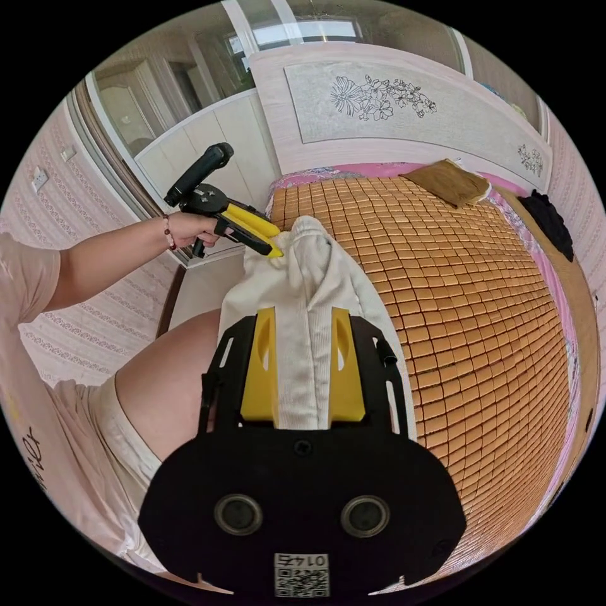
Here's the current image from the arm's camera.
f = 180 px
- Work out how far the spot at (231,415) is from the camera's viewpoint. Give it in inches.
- Around 2.2 inches.
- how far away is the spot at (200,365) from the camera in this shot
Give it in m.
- Around 0.210 meters.
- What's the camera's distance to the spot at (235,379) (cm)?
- Around 7.0 centimeters.
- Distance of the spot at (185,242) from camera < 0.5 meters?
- Yes.
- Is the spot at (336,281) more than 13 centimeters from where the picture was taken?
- Yes.
